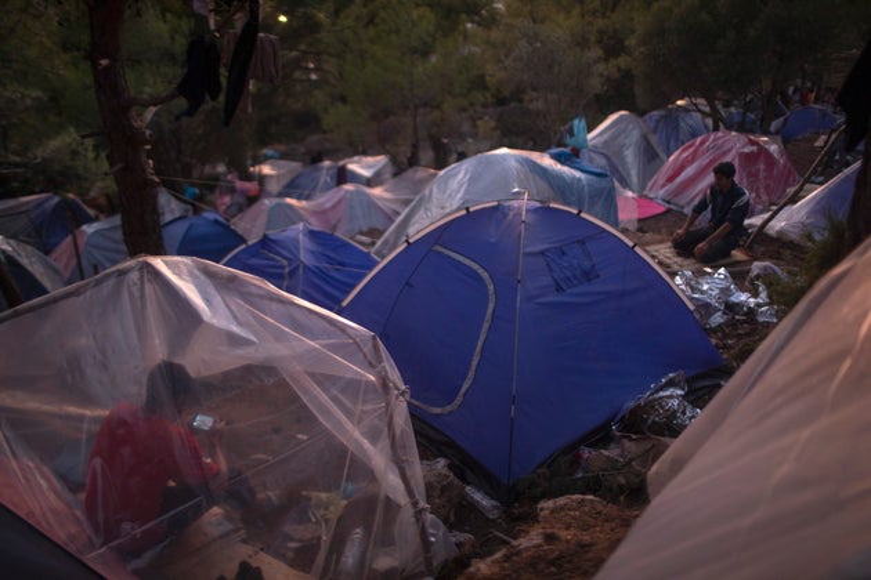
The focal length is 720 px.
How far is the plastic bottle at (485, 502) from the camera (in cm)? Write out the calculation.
Edges: (464, 489), (501, 516)
Actual span ≈ 30.1 cm
Span in pixels = √((501 - 464)² + (516 - 489)²) = 46 px
Distance = focal length × actual span / span in pixels = 720 × 30.1 / 46 = 471.1 cm
